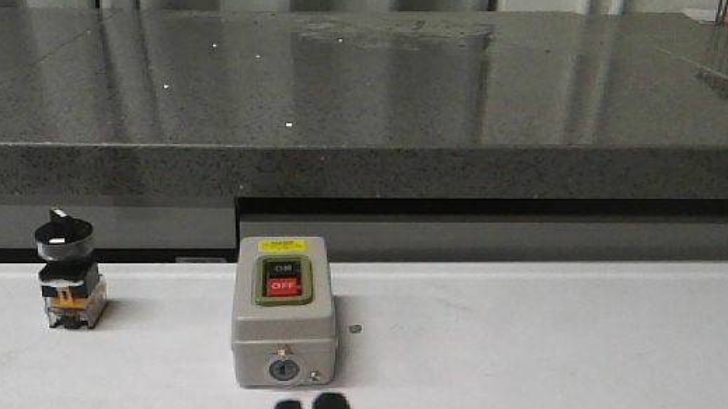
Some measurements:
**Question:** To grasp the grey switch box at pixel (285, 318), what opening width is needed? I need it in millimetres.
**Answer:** Roughly 56 millimetres

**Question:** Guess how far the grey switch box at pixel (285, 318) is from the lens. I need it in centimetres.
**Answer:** Roughly 37.5 centimetres

